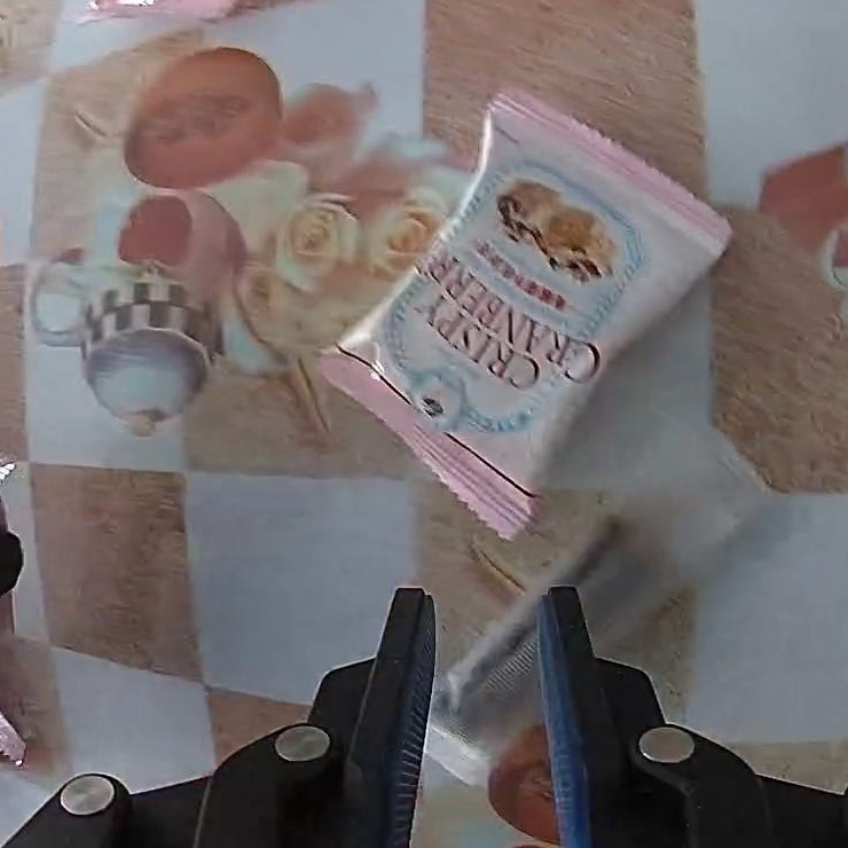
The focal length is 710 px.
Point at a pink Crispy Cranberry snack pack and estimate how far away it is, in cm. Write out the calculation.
Location: (570, 245)
Edge pixels: (410, 449), (625, 151)
Span in pixels = √((625 − 410)² + (449 − 151)²) = 367 px
Real span ≈ 8.9 cm
Depth = focal length × real span / span in pixels = 710 × 8.9 / 367 = 17.2 cm
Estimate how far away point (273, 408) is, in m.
0.20
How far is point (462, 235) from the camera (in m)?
0.17
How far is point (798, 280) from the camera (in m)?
0.16
